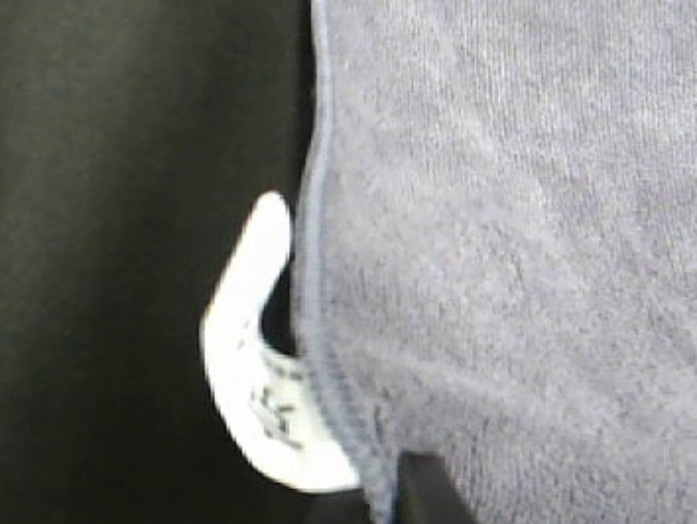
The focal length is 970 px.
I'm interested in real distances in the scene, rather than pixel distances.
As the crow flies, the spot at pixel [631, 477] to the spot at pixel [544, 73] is 10 centimeters.
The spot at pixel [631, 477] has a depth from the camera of 19 centimeters.
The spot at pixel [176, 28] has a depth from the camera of 22 centimeters.
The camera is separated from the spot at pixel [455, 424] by 19 centimeters.
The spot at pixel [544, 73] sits 24 centimeters from the camera.
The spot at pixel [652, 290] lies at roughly 22 centimeters from the camera.
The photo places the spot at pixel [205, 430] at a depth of 20 centimeters.
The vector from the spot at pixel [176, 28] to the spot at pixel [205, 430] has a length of 9 centimeters.
